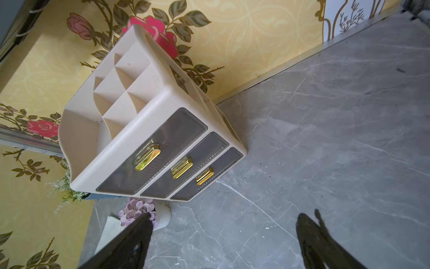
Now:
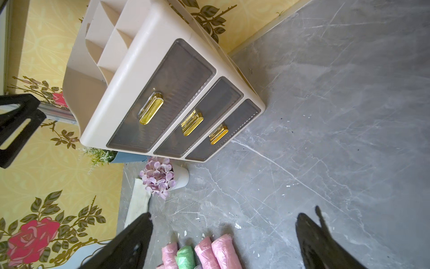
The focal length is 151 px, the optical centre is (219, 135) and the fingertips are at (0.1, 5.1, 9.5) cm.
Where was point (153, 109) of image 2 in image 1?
[149, 158]
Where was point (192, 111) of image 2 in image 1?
[184, 157]
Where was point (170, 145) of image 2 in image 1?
[158, 186]
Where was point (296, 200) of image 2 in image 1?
[274, 242]
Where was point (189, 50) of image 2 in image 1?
[188, 114]
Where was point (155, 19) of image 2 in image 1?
[166, 94]
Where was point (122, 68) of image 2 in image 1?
[130, 126]
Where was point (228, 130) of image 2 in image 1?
[214, 172]
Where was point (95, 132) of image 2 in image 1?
[89, 177]
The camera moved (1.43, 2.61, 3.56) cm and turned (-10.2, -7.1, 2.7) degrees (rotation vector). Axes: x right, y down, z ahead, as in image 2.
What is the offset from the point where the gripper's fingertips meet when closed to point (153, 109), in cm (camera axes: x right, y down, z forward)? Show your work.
Same point in image 1: (149, 158)
Lens distortion: small, but non-square pixels can throw off triangulation
Depth: about 19.8 cm
Right of the camera: about -8.7 cm
Down from the camera: about -3.2 cm
Offset = (right, down, depth) - fingertips = (-8.7, -3.2, 19.8) - (0.1, 5.1, 9.5) = (-8.8, -8.3, 10.3) cm
If I closed now, would that point be between the fingertips? no
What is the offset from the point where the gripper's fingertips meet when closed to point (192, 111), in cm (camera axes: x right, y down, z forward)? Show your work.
Same point in image 1: (184, 157)
Lens distortion: small, but non-square pixels can throw off triangulation
Depth: about 23.3 cm
Right of the camera: about -4.1 cm
Down from the camera: about -3.5 cm
Offset = (right, down, depth) - fingertips = (-4.1, -3.5, 23.3) - (0.1, 5.1, 9.5) = (-4.2, -8.6, 13.8) cm
If I closed now, would that point be between the fingertips? no
